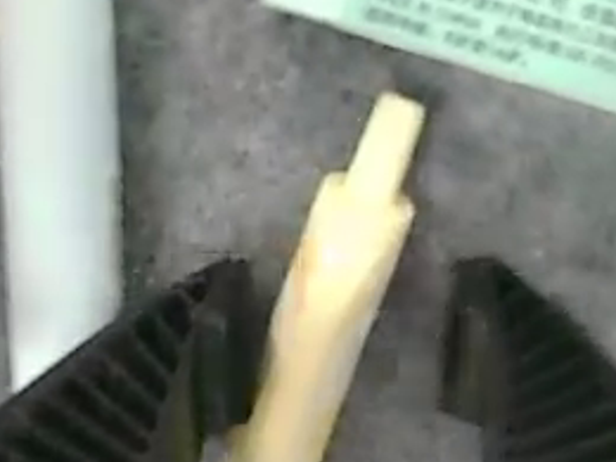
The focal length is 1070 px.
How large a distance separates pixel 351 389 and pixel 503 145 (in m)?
0.03

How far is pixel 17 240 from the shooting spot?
4.57 inches

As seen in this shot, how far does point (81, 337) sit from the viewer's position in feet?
0.39

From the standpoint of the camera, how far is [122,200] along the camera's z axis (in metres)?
0.12

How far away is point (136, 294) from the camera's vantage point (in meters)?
0.12

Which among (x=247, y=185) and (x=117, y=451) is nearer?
(x=117, y=451)

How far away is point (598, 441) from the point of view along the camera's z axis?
0.10m

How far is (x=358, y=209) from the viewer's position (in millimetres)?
115

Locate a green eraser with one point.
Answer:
[572,10]

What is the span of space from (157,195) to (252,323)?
18 mm

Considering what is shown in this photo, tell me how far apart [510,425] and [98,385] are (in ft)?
0.13

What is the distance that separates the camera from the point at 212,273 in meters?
0.12

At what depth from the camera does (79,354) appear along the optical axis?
0.350 ft

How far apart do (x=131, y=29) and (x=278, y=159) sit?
0.87 inches

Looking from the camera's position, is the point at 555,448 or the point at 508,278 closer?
the point at 555,448

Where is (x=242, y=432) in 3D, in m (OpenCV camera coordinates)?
(-0.007, 0.022, 0.122)

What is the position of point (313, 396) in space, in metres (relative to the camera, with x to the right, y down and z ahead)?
(0.001, 0.018, 0.118)
